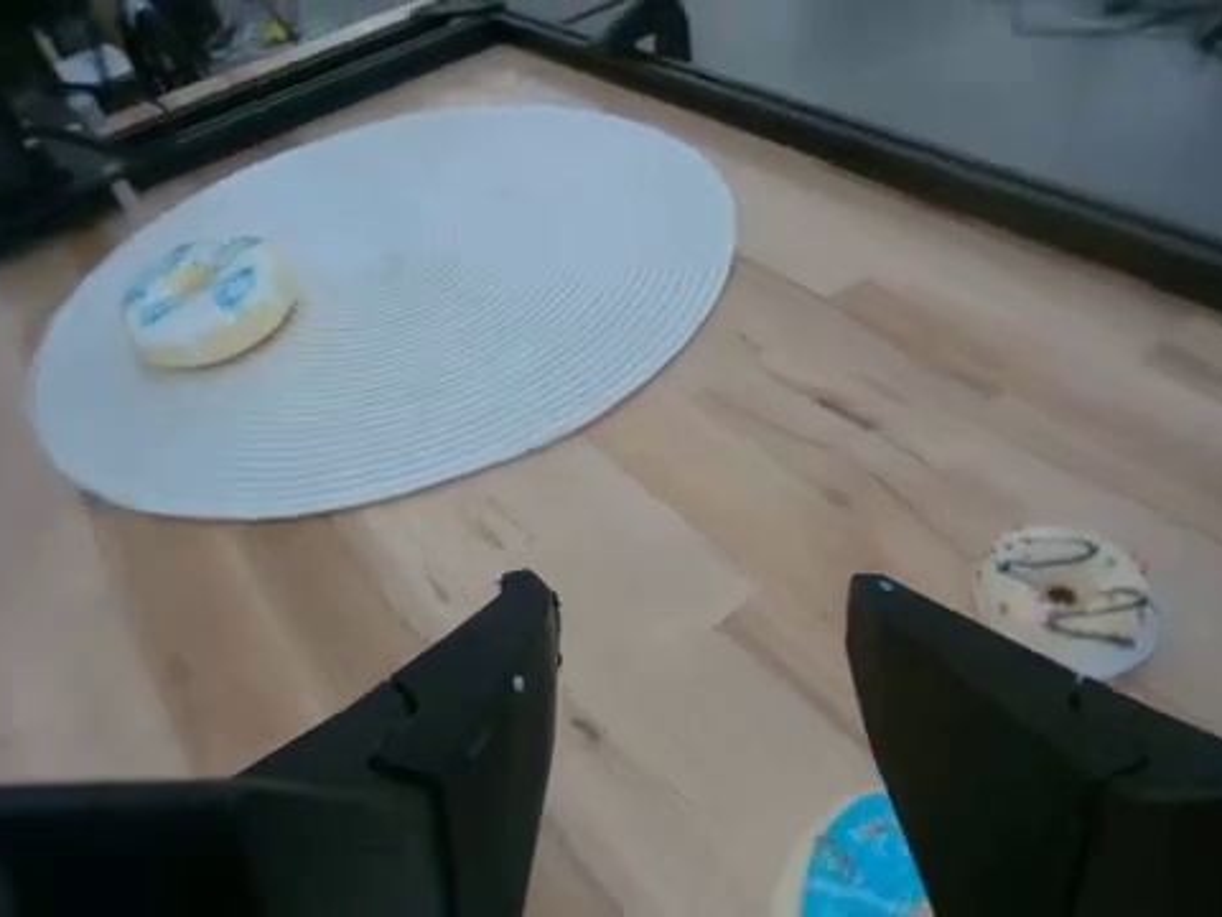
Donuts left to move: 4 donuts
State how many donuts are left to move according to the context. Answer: There are 4 donuts left to move.
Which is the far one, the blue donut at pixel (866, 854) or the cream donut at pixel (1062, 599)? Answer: cream donut
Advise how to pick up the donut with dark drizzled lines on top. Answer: Grip it gently by its sides so that it isn't squashed and the topping isn't smeared.
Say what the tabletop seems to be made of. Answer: The tabletop seems to be made of wood.
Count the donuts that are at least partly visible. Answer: There are three donuts at least partly visible.
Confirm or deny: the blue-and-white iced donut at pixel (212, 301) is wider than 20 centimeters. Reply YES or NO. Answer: NO
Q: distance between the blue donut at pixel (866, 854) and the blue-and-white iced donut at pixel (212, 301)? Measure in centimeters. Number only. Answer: 36.0
